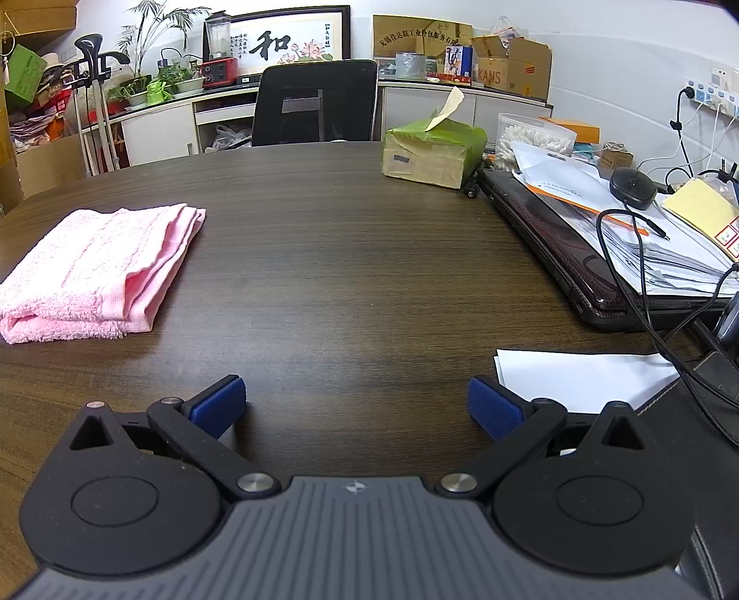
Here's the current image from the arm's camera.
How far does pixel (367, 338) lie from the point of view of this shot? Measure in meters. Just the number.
0.177
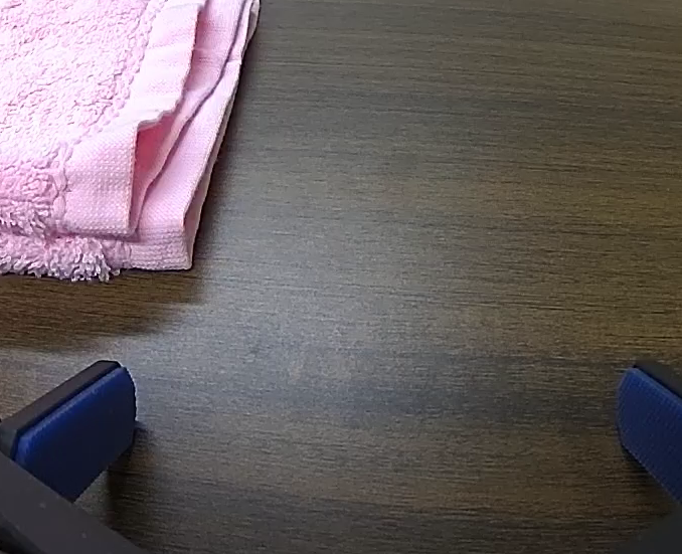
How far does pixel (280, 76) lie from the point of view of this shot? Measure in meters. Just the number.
0.245
